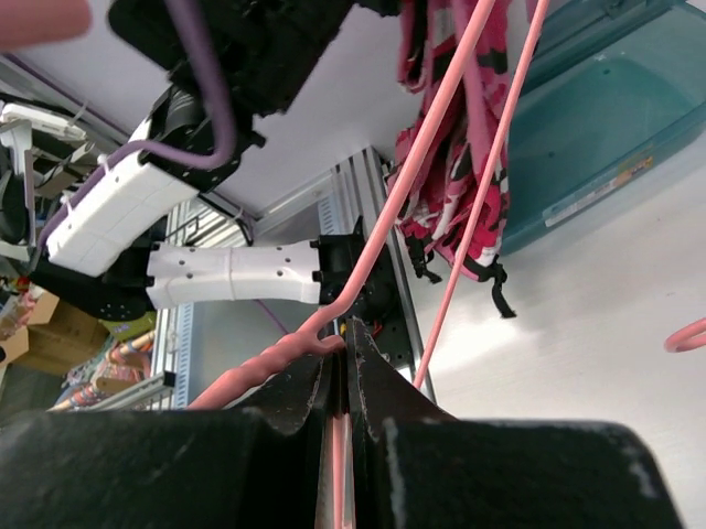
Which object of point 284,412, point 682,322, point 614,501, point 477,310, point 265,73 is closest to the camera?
point 614,501

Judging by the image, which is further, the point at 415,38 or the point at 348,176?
the point at 348,176

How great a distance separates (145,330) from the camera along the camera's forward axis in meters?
2.146

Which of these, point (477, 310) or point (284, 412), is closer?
point (284, 412)

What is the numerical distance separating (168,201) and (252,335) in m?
0.436

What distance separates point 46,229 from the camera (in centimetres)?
41.2

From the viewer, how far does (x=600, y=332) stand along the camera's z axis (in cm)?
45.3

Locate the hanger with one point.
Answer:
[281,355]

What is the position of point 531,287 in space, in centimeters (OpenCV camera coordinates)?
(21.2, 2.3, 51.4)

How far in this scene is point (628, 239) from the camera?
0.472m

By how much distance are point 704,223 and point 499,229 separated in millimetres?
229

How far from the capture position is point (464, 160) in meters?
0.356

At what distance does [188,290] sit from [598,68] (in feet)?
1.971

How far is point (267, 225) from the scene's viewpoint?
856 millimetres

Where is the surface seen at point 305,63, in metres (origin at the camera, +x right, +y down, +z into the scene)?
(-0.032, -0.136, 0.286)

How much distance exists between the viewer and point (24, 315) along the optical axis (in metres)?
2.399

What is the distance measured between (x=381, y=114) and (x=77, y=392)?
1.386 metres

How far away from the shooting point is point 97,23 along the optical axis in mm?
541
